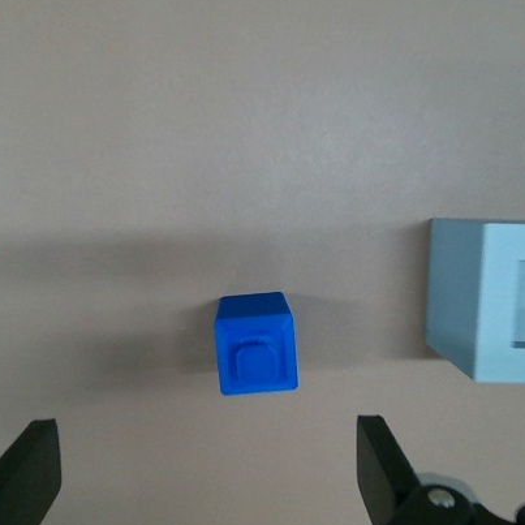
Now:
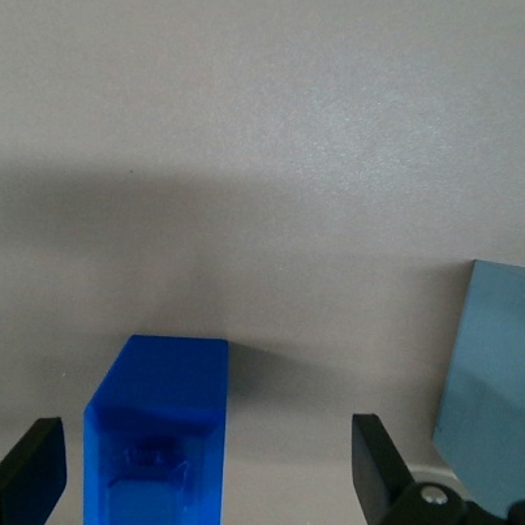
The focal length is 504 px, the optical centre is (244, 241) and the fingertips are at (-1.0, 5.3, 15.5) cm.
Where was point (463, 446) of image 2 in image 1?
[440, 334]
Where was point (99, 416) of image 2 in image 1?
[223, 323]
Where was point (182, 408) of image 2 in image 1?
[268, 315]
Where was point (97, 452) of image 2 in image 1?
[225, 343]
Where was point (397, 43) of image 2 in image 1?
[360, 92]
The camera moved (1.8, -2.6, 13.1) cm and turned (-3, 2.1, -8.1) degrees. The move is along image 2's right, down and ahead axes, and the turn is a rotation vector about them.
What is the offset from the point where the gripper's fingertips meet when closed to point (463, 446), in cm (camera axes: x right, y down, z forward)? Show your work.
Same point in image 1: (440, 334)
Lens distortion: small
Corrected for the turn = (440, 334) rotated by (3, -2.1, 8.1) degrees = (405, 331)
Disparity in y = 331 − 446 = -115 px
Pixels from centre = 331 − 241 = 90 px
Depth = (focal length × move down − pixels from centre × move ahead) / disparity = (504 × (-2.6) − 90 × 13.1) / (-115) = (-1310.4 − 1179) / (-115) = -2489.4 / (-115) = 21.6 cm
Right of the camera = (x − centre x) × depth / focal length = (463 − 244) × 21.6 / 504 = 9.4 cm
Down from the camera = (y − centre y) × depth / focal length = (446 − 241) × 21.6 / 504 = 8.8 cm
Offset = (right, down, depth) − fingertips = (9.4, 8.8, 21.6) − (-1.0, 5.3, 15.5) = (10.4, 3.5, 6.1) cm
Between the fingers? no
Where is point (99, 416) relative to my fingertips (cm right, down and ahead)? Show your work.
Same point in image 1: (223, 323)
Lens distortion: small
Corrected for the turn = (223, 323) rotated by (3, -2.1, 8.1) degrees = (195, 291)
Disparity in y = 291 − 416 = -125 px
Pixels from centre = 291 − 241 = 50 px
Depth = (focal length × move down − pixels from centre × move ahead) / disparity = (504 × (-2.6) − 50 × 13.1) / (-125) = (-1310.4 − 655) / (-125) = -1965.4 / (-125) = 15.7 cm
Right of the camera = (x − centre x) × depth / focal length = (99 − 244) × 15.7 / 504 = -4.5 cm
Down from the camera = (y − centre y) × depth / focal length = (416 − 241) × 15.7 / 504 = 5.5 cm
Offset = (right, down, depth) − fingertips = (-4.5, 5.5, 15.7) − (-1.0, 5.3, 15.5) = (-3.5, 0.2, 0.2) cm
Between the fingers? maybe
